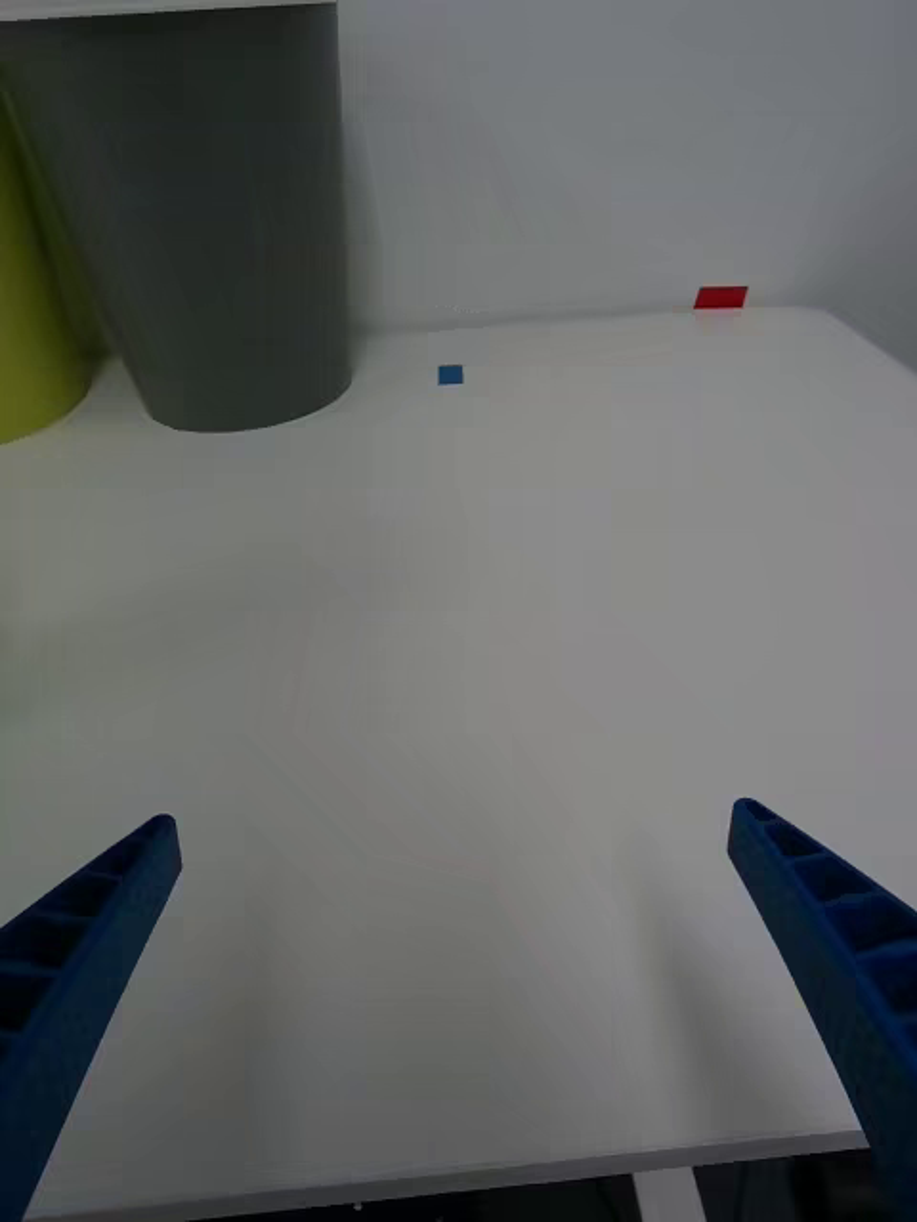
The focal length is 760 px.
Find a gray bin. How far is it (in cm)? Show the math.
Pixel: (218, 212)
Edge pixels: (64, 224), (344, 212)
Size in the image = √((344 − 64)² + (224 − 212)²) = 280 px
Real size ≈ 16.9 cm
Distance = focal length × real size ÷ size in the image = 760 × 16.9 ÷ 280 = 45.9 cm
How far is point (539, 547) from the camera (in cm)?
38.7
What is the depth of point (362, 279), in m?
0.627
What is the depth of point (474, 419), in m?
0.509
